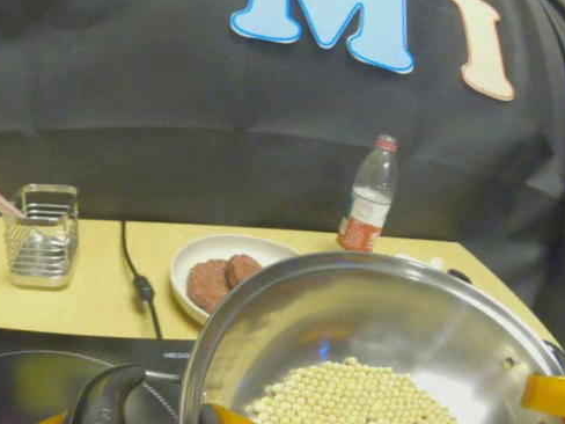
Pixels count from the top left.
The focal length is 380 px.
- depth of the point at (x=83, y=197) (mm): 513
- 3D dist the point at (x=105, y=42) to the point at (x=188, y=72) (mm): 130
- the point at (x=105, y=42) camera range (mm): 437
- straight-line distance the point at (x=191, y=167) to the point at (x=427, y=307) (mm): 419
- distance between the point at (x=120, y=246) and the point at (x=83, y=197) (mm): 120
